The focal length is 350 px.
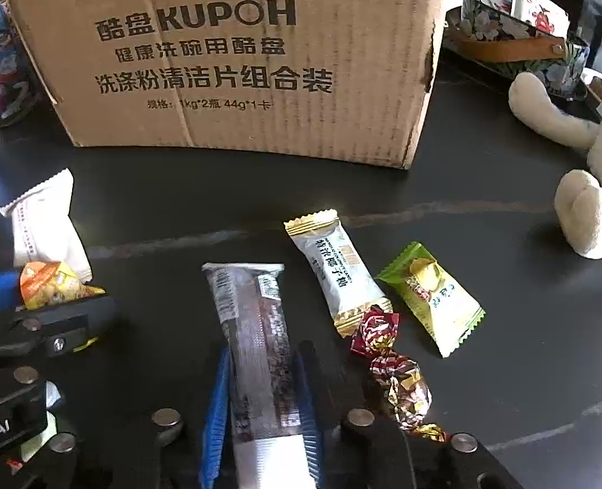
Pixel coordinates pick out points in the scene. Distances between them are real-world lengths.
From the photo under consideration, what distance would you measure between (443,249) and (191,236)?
0.125 m

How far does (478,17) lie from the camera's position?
0.832 feet

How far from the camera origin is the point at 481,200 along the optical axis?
7.17 inches

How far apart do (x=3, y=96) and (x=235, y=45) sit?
0.292 m

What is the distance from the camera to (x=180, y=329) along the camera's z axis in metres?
0.137

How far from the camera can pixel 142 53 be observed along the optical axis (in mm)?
147

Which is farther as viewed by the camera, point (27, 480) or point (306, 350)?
point (306, 350)

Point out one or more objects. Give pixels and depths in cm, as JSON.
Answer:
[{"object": "beige-and-white sachet", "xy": [333, 273], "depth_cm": 14.2}, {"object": "long dark bar", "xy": [260, 355], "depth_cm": 11.3}, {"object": "green sachet", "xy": [429, 298], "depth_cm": 13.2}]

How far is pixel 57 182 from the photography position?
0.160 metres

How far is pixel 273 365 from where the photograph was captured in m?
0.112

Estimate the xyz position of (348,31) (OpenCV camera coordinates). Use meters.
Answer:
(0.023, -0.091, 0.128)

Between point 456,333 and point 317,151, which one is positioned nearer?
point 456,333

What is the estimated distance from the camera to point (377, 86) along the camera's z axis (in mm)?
149

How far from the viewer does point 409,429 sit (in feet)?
0.340

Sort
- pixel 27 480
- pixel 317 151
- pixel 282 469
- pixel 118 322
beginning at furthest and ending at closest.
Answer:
pixel 317 151 > pixel 118 322 > pixel 282 469 > pixel 27 480

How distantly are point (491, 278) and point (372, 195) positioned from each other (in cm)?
7.6

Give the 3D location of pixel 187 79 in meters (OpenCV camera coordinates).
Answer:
(-0.057, -0.087, 0.160)

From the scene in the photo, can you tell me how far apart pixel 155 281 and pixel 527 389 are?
6.97 inches
